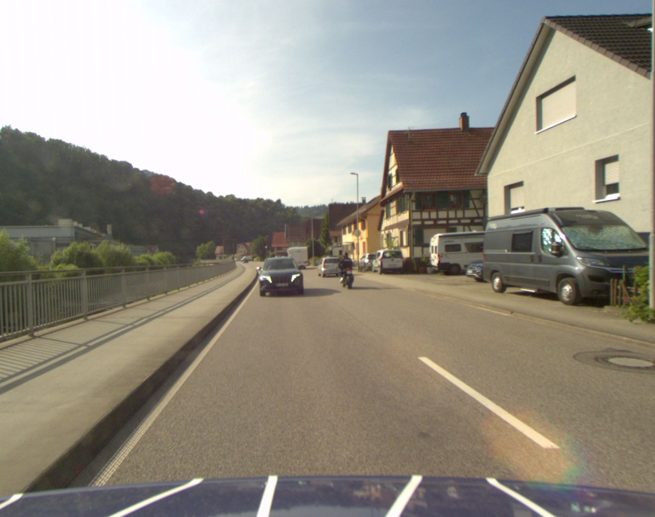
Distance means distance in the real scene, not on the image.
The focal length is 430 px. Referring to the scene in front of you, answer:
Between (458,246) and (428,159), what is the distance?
8.42 meters

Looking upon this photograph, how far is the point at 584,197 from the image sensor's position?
14.4m

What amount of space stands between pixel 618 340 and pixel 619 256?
371cm

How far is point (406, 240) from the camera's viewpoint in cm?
3243

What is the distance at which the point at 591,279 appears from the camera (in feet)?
34.5

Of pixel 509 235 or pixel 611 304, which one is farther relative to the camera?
pixel 509 235

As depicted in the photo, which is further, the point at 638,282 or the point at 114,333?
the point at 638,282

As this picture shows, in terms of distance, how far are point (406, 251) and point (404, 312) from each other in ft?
65.6

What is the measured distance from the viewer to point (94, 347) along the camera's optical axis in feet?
23.0

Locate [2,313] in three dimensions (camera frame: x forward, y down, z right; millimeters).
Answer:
(6389, 912, -5396)

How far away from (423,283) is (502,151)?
22.7ft

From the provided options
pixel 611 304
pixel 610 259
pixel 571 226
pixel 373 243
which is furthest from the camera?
pixel 373 243

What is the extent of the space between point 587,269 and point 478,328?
3100 millimetres

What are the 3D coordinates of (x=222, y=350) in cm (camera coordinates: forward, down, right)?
(777, 172, -201)

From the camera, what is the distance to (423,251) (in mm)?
30883

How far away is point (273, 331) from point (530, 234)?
786 centimetres

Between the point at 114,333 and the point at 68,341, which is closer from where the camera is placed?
the point at 68,341

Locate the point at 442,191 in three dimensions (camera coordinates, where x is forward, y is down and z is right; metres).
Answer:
(30.25, -4.56, 7.51)

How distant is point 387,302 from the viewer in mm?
14914

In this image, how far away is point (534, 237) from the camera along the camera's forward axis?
12605mm

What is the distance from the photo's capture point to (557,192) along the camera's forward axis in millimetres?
15629

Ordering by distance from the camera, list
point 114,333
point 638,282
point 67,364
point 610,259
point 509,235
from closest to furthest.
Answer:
1. point 67,364
2. point 114,333
3. point 638,282
4. point 610,259
5. point 509,235

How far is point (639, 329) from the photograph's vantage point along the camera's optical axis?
884 cm
